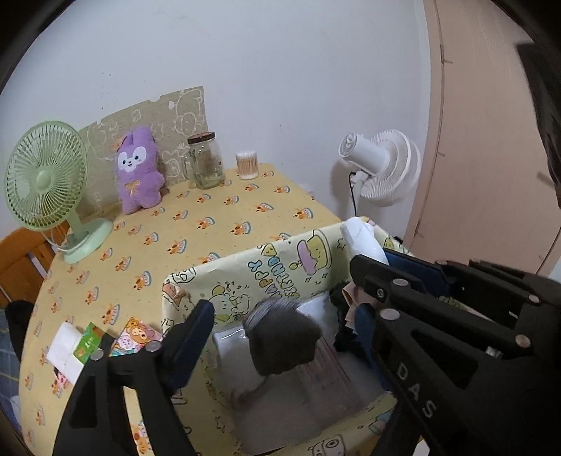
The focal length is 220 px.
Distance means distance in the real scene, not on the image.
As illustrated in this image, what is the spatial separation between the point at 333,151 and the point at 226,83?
0.459 m

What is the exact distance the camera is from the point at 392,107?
71.5 cm

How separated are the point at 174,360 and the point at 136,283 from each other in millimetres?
288

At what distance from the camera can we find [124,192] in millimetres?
429

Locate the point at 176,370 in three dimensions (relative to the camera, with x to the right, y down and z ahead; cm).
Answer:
(-3.9, 4.5, 6.2)

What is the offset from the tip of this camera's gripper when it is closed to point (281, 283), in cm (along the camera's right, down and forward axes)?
(-0.1, 0.0, 6.5)

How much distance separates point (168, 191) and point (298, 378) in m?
0.576

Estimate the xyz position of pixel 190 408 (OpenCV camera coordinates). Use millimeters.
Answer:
(-50, 88, 84)

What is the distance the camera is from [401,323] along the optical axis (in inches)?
2.38

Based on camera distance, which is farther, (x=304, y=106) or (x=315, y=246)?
(x=304, y=106)

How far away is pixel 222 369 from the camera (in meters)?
0.175

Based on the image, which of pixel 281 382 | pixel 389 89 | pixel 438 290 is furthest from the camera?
pixel 389 89

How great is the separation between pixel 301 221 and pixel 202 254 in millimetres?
176

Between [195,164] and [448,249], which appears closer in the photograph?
[195,164]

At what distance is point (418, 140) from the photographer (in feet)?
2.906

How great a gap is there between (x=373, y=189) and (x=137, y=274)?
0.694 m

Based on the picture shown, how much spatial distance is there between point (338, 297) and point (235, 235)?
21.5 cm

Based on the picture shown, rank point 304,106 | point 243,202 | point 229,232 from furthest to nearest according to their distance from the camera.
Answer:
point 304,106 > point 243,202 > point 229,232

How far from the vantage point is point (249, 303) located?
19.2cm

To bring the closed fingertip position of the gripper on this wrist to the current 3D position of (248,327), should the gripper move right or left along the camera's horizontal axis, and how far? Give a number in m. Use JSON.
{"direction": "left", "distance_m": 0.024}

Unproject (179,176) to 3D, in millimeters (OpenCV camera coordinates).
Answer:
(-313, -208, 576)

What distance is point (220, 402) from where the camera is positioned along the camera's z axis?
12.3 centimetres

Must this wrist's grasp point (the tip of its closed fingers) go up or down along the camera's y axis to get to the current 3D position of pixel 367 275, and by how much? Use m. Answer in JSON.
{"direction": "up", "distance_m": 0.018}

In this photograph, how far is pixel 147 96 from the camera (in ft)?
1.291

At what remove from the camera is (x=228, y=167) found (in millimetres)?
629

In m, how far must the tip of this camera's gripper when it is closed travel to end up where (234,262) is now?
0.056

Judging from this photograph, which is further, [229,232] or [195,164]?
[195,164]
